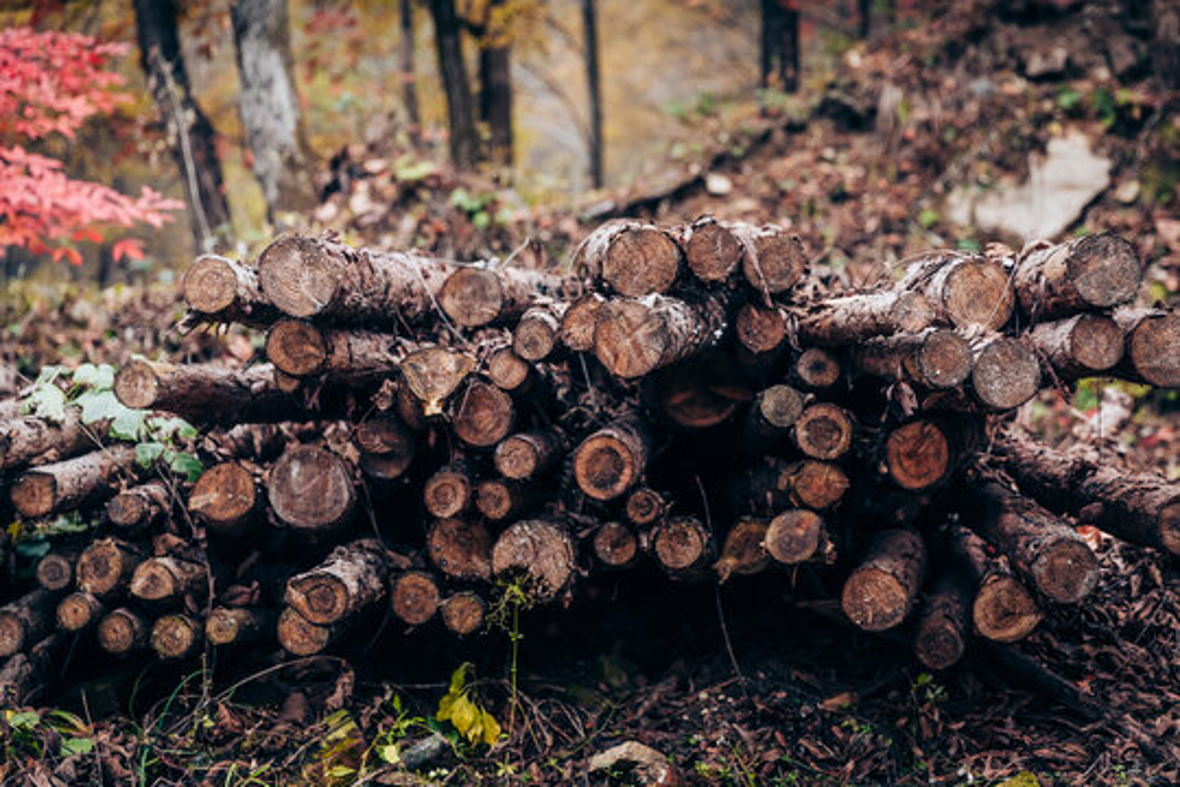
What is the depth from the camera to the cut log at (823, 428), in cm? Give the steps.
Edge pixels: (791, 431), (854, 431)
True size across the view ≈ 24.5 cm
Size in the image = 854 − 791 = 63 px
Focal length ≈ 820 px
Depth = focal length × true size ÷ size in the image = 820 × 24.5 ÷ 63 = 318.9 cm
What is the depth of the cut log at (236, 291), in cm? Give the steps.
Edge pixels: (187, 313), (279, 314)
True size across the view ≈ 32.9 cm
Size in the image = √((279 − 187)² + (314 − 313)²) = 92 px
Depth = focal length × true size ÷ size in the image = 820 × 32.9 ÷ 92 = 293.2 cm
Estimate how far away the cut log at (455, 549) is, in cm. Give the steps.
Edge pixels: (426, 547), (492, 547)
True size across the view ≈ 28.2 cm
Size in the image = 492 − 426 = 66 px
Depth = focal length × true size ÷ size in the image = 820 × 28.2 ÷ 66 = 350.4 cm
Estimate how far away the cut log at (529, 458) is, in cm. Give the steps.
Edge pixels: (497, 471), (560, 433)
True size across the view ≈ 29.5 cm
Size in the image = √((560 − 497)² + (471 − 433)²) = 74 px
Depth = focal length × true size ÷ size in the image = 820 × 29.5 ÷ 74 = 326.9 cm
